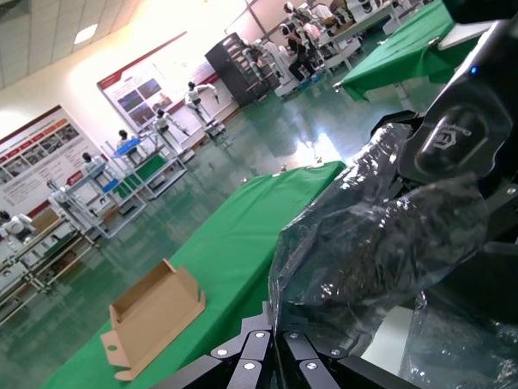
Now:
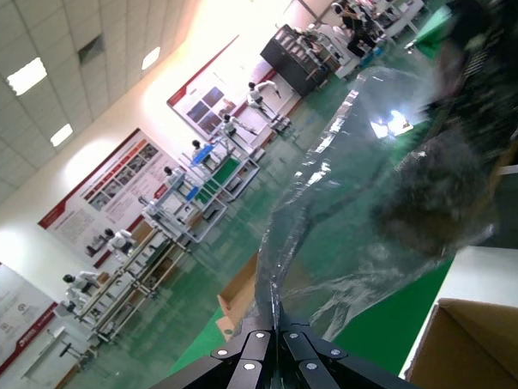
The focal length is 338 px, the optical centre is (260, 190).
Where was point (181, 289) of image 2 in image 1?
[82, 287]
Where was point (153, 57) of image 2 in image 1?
[88, 34]
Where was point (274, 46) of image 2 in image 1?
[220, 51]
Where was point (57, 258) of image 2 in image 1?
out of view
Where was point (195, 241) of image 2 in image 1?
[105, 236]
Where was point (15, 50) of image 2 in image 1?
out of view
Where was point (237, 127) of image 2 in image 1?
[170, 124]
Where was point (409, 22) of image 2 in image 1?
[345, 59]
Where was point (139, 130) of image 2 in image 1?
[60, 107]
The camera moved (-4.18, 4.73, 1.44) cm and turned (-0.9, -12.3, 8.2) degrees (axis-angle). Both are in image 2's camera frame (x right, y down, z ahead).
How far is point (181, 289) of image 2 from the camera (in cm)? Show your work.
In image 1: (82, 287)
Lens distortion: small
Corrected for the turn = (82, 287) rotated by (0.9, 12.3, -8.2) degrees = (180, 291)
Parallax in y = 291 - 289 = 2 px, too small to triangulate
Depth ~ 533.6 cm
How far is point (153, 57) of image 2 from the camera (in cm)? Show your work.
In image 1: (88, 34)
Lens distortion: small
Corrected for the turn = (88, 34) rotated by (0.9, 12.3, -8.2) degrees = (152, 60)
Parallax in y = 60 - 57 = 3 px, too small to triangulate
Depth ~ 739.9 cm
